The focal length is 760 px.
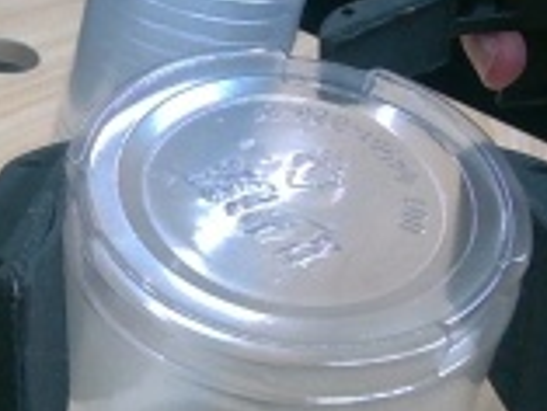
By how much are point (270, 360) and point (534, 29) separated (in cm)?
16.6

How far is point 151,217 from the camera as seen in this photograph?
0.234 ft

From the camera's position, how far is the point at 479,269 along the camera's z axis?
0.07 meters

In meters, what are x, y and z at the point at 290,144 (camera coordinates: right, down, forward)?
(0.002, -0.007, 0.081)

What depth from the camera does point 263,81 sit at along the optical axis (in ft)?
0.29

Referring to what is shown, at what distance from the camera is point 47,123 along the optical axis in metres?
0.43

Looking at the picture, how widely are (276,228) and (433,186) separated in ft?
0.06

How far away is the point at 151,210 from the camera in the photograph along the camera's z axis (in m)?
0.07

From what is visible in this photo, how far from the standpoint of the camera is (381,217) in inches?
2.97

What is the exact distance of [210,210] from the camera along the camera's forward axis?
0.07m

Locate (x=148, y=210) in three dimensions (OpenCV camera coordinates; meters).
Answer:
(-0.012, 0.000, 0.072)

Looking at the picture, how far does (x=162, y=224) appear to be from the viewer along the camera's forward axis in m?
0.07

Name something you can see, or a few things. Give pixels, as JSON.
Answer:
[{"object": "single clear plastic cup", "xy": [287, 266]}]

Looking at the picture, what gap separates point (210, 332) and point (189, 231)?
0.01 meters
